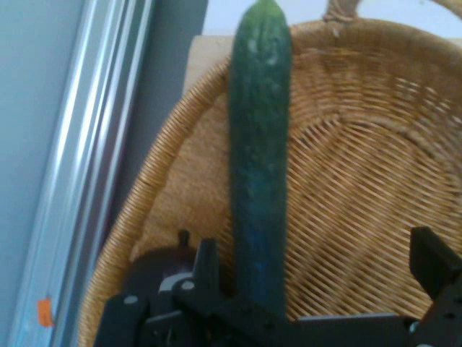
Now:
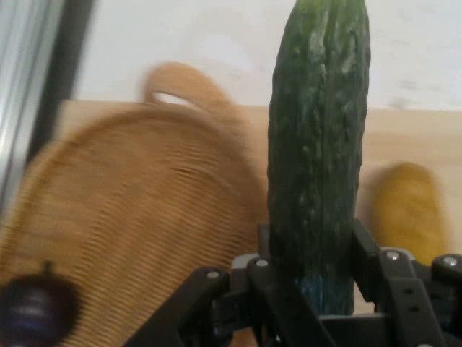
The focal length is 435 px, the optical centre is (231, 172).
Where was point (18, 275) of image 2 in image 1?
[149, 243]
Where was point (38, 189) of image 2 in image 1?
[182, 138]
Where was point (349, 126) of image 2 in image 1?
moved
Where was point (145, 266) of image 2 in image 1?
[308, 246]
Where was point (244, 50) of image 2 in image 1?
out of view
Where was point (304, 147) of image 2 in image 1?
moved
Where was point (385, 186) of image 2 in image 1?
out of view
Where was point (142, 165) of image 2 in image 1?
[309, 116]
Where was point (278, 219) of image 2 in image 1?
moved
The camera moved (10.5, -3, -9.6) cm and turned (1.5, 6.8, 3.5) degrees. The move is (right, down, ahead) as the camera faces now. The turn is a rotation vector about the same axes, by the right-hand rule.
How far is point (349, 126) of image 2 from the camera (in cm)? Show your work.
Same point in image 1: it moved, so can't triangulate
Depth ≈ 14.3 cm
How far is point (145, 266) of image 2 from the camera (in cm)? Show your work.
Same point in image 1: (308, 246)
Lens distortion: small
With the camera's turn undone = (308, 246) rotated by (-1.5, -6.8, -3.5) degrees = (261, 253)
Shift in x = 261 - 145 = 116 px
Pixels from centre = 261 - 231 = 30 px
Depth = (focal length × move right - pixels from centre × move ahead) / shift = (435 × 10.5 - 30 × (-9.6)) / 116 = (4567.5 - (-288)) / 116 = 4855.5 / 116 = 41.9 cm
